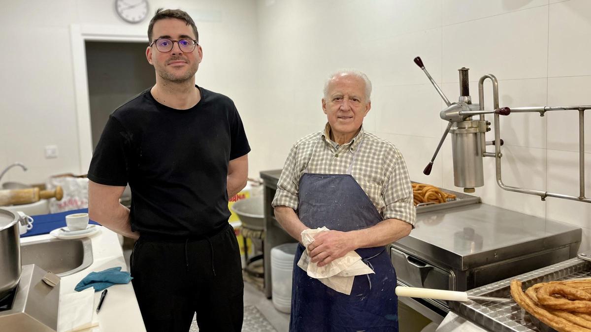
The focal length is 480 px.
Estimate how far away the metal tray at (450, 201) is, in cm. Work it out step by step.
Opposite edges: (415, 207), (479, 197)
Physical size parallel to the image plane ≈ 30.9 cm
Size in pixels = √((479 − 415)² + (207 − 197)²) = 65 px
Depth = focal length × physical size / size in pixels = 480 × 30.9 / 65 = 228.2 cm
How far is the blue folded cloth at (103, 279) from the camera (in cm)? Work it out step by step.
Opposite edges: (74, 290), (132, 277)
Physical size parallel to the image plane ≈ 18.5 cm
Size in pixels = √((132 − 74)² + (290 − 277)²) = 59 px
Depth = focal length × physical size / size in pixels = 480 × 18.5 / 59 = 150.5 cm
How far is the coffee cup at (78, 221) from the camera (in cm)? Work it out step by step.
Opposite edges: (65, 221), (89, 221)
Physical size parallel to the image plane ≈ 10.0 cm
Size in pixels = 89 − 65 = 24 px
Depth = focal length × physical size / size in pixels = 480 × 10.0 / 24 = 200.0 cm
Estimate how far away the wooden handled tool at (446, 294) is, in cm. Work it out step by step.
Opposite edges: (395, 291), (512, 301)
Physical size parallel to the image plane ≈ 33.0 cm
Size in pixels = √((512 − 395)² + (301 − 291)²) = 117 px
Depth = focal length × physical size / size in pixels = 480 × 33.0 / 117 = 135.4 cm
